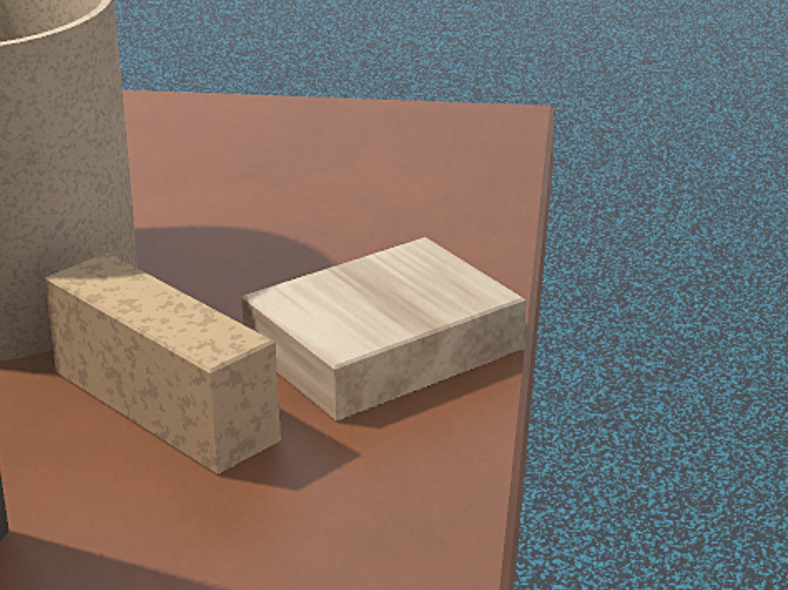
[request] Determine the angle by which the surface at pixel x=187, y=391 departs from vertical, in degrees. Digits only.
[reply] 0
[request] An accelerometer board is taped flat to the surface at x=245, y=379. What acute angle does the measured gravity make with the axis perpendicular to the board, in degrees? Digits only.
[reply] 90
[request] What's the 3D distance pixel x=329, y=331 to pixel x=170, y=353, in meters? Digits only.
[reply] 0.053
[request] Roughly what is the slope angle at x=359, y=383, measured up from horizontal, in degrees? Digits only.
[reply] 90
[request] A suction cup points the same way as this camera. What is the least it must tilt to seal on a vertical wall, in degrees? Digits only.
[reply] 29
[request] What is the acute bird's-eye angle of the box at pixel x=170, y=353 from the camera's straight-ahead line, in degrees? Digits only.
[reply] 44
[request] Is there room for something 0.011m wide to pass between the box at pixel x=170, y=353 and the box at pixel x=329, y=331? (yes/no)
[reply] Yes.
